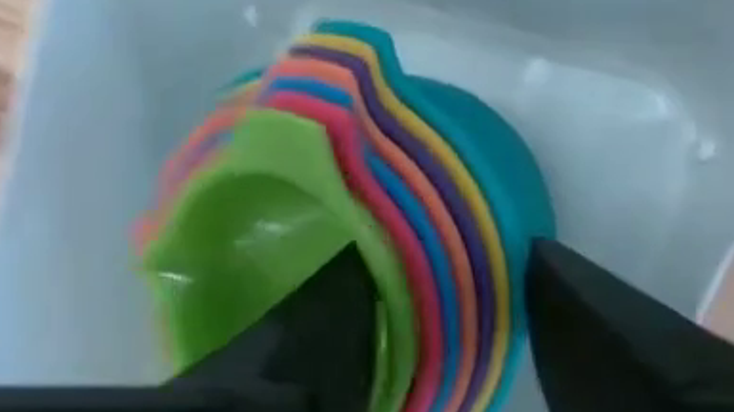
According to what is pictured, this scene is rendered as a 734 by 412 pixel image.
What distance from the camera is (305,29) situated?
0.185m

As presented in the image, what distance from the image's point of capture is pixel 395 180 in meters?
0.098

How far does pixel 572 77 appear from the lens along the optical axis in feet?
0.502

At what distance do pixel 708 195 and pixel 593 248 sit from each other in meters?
0.030

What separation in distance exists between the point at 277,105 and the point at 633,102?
0.094m

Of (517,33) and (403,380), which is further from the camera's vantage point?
(517,33)

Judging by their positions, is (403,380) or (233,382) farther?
(403,380)

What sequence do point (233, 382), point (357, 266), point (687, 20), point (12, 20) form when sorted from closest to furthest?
point (233, 382), point (357, 266), point (687, 20), point (12, 20)

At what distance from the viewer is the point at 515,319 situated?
110 millimetres

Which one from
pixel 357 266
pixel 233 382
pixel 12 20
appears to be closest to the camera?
pixel 233 382

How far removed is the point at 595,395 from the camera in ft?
0.249

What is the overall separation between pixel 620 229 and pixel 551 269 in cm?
7.2

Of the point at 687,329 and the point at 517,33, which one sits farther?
the point at 517,33

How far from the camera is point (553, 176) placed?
0.516ft

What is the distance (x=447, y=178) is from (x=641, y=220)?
7.2cm

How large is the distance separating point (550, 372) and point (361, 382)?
1.11 inches

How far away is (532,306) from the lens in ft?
0.317

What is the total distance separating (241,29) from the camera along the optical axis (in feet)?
0.615

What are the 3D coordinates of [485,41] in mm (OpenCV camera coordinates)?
(32, -45, 161)

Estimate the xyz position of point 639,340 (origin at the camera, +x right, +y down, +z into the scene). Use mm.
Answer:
(30, 15, 67)

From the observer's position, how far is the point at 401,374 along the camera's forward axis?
0.315 feet

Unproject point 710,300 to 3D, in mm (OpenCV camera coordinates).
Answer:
(83, 23, 145)
